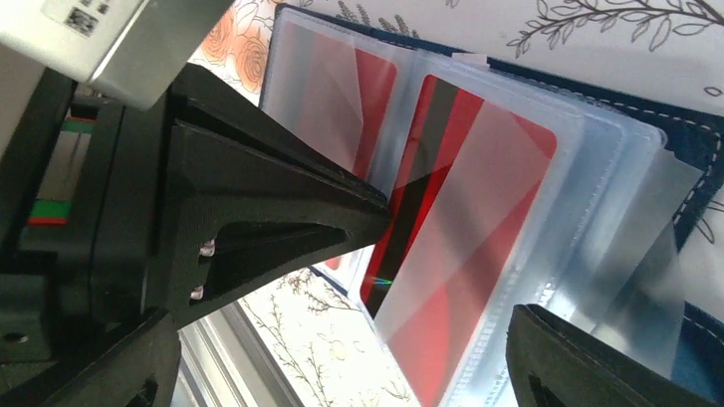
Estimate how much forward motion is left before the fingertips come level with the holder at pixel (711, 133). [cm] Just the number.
1.6
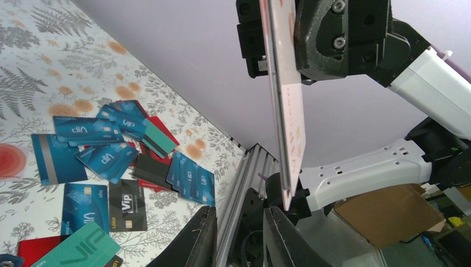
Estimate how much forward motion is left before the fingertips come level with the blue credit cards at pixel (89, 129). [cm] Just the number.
28.7
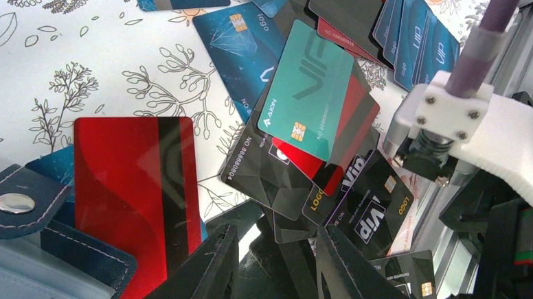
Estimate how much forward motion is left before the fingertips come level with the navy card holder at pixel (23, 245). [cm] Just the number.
0.9
